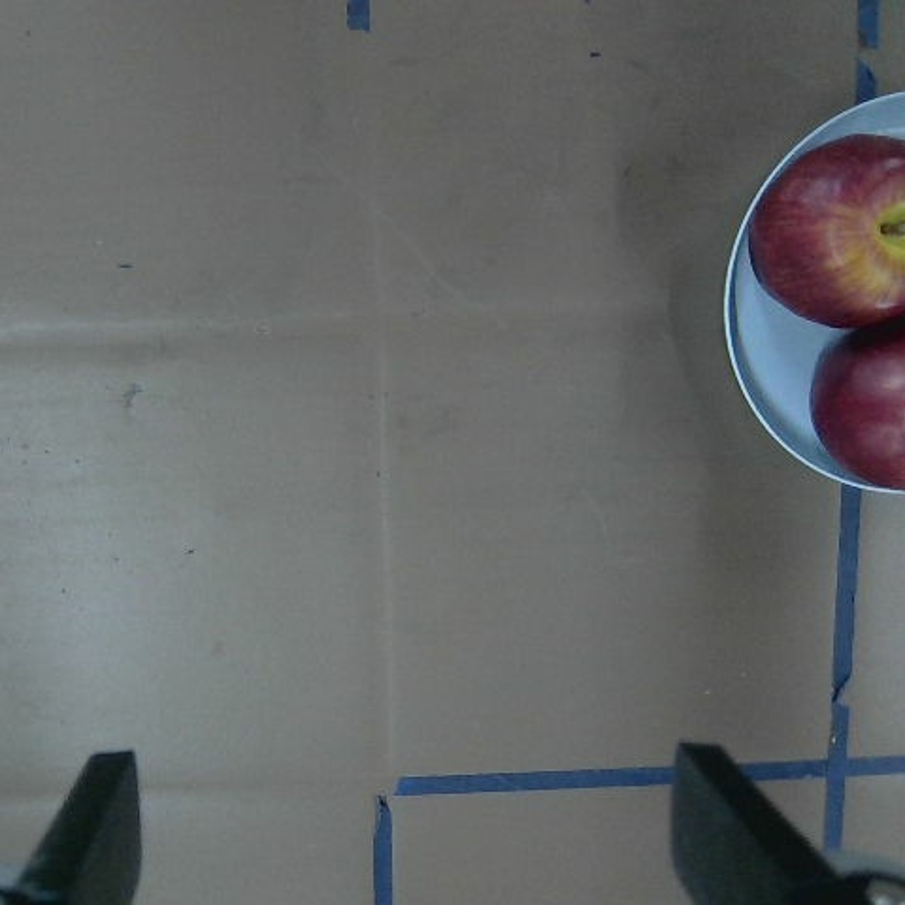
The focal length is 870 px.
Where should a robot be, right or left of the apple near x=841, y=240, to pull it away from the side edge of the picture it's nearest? Left
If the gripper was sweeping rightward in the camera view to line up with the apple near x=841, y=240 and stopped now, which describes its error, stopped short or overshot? Stopped short
